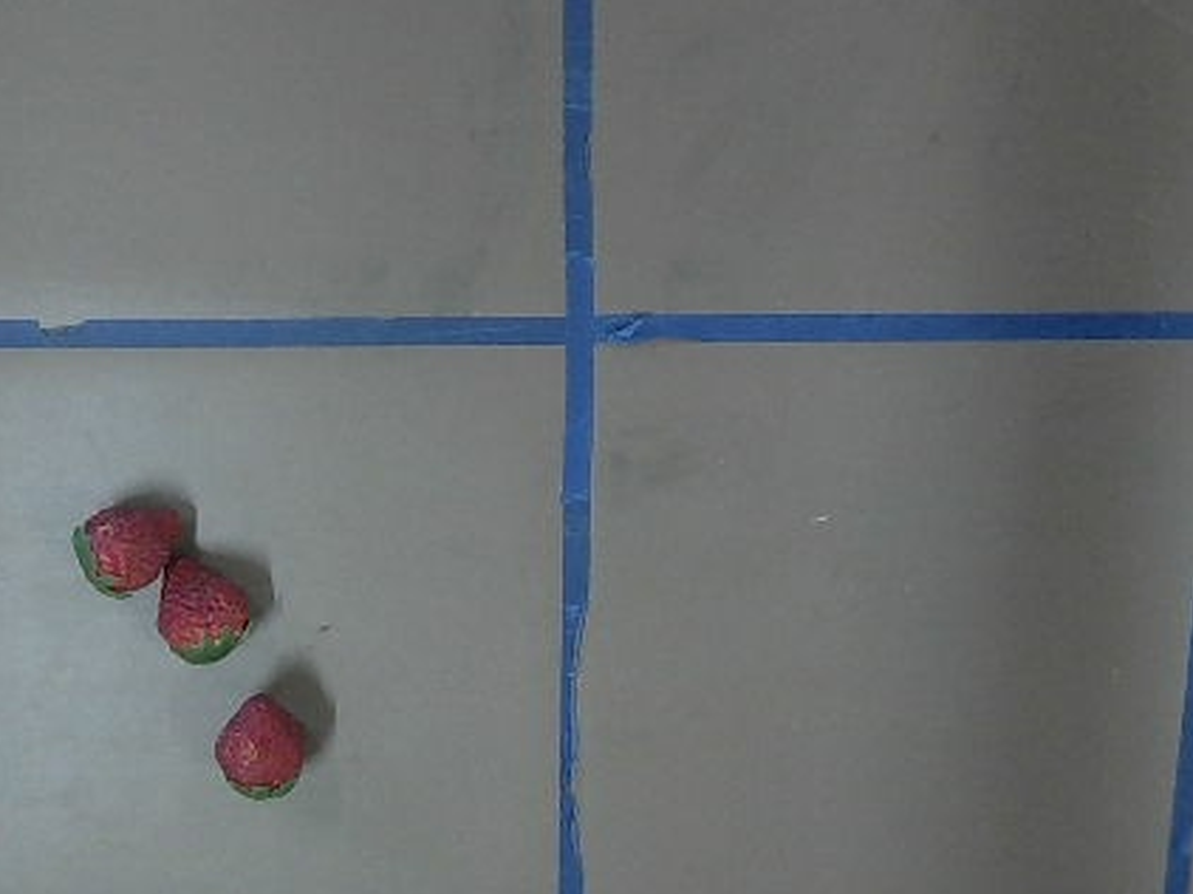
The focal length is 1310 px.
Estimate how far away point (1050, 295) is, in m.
0.468
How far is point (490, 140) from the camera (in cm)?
45.3
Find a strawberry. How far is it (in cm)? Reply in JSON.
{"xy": [258, 748], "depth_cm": 46.0}
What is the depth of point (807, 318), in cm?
46.7
